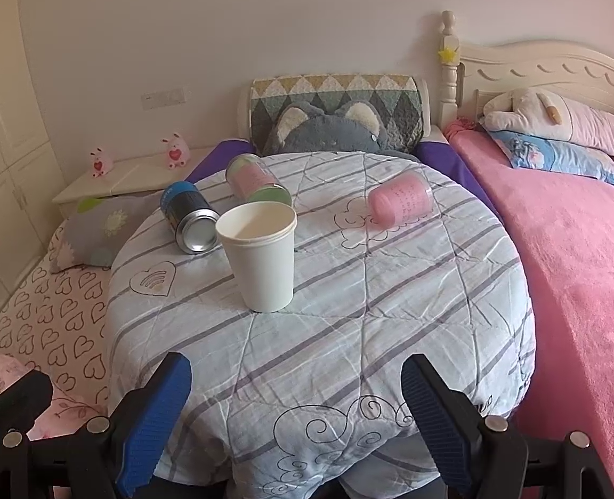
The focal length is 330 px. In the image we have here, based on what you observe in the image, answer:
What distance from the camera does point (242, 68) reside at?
1.303 meters

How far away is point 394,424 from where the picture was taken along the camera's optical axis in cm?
23.4

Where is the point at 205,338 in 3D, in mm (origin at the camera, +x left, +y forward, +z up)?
(99, 301, -86)

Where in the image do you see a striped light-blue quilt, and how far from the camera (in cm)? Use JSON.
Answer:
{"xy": [328, 292], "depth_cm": 34.4}

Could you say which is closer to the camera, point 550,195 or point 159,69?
point 550,195

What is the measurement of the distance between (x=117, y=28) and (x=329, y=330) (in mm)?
1783

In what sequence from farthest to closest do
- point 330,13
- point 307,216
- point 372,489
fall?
point 330,13
point 307,216
point 372,489

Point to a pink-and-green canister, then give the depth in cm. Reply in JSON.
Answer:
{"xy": [256, 180], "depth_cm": 44.0}

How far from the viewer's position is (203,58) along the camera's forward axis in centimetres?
128.4

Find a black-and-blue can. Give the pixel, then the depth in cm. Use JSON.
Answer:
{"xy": [190, 217], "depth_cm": 39.0}

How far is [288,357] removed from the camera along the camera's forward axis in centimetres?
27.9

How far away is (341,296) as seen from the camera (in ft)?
1.104

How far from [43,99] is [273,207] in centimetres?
215.3

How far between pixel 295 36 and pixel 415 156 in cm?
72.9

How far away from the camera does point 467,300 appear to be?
313mm

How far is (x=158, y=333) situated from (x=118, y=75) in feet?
5.448

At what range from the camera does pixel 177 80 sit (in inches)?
53.22

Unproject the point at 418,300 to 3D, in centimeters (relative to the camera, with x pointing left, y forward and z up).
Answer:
(-11.3, 31.9, -5.1)

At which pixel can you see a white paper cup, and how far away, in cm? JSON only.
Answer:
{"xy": [259, 257], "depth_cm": 28.2}

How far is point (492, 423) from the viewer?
0.069m

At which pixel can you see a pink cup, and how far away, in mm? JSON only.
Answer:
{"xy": [400, 199], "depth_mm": 401}

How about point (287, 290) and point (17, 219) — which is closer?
point (287, 290)
